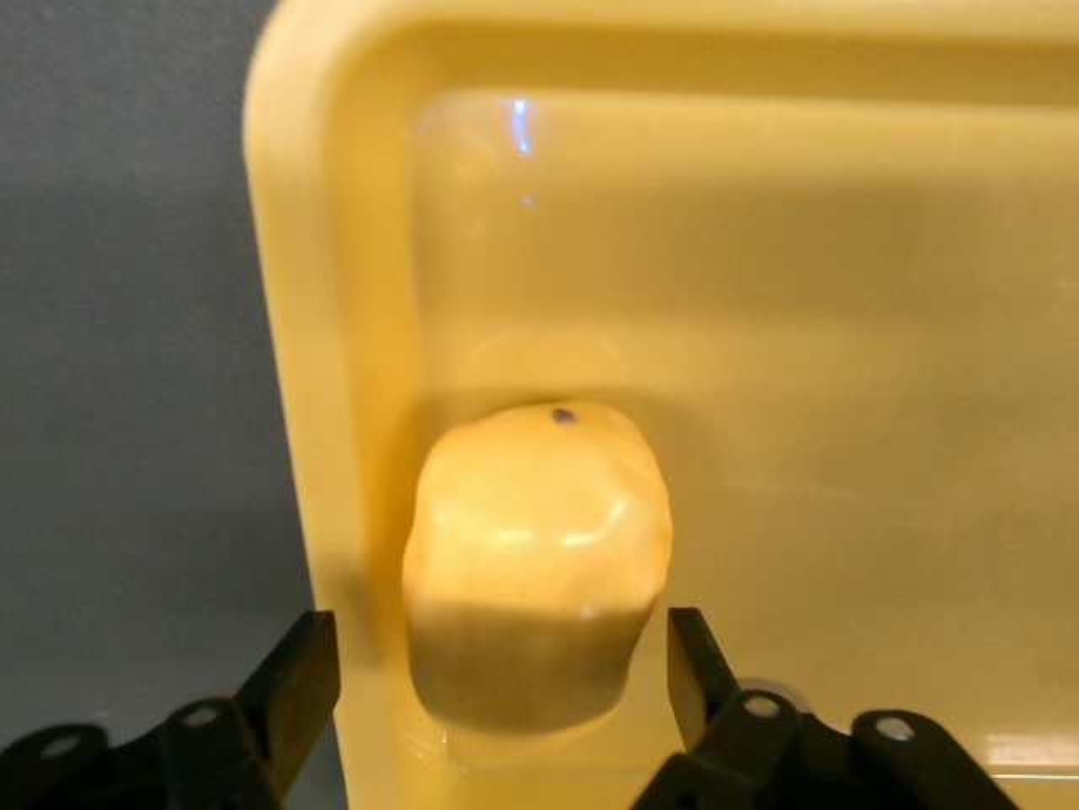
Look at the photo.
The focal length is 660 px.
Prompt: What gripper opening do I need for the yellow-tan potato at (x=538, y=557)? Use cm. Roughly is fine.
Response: Roughly 6 centimeters

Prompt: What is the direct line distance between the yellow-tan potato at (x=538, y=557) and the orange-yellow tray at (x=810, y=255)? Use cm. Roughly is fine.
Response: Roughly 9 centimeters

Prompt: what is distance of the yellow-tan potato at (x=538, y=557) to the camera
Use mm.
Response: Roughly 131 millimeters

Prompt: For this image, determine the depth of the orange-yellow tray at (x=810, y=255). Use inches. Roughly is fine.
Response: Roughly 6 inches

